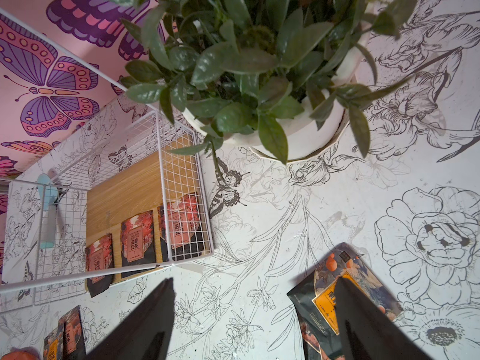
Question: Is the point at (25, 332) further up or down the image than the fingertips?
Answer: down

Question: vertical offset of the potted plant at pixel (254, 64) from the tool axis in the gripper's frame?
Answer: 8.9 cm up

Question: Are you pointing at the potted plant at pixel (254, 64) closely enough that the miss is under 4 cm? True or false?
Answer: false

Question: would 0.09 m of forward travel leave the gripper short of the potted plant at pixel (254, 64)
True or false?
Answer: false

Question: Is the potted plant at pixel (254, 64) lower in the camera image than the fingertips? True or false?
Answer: false

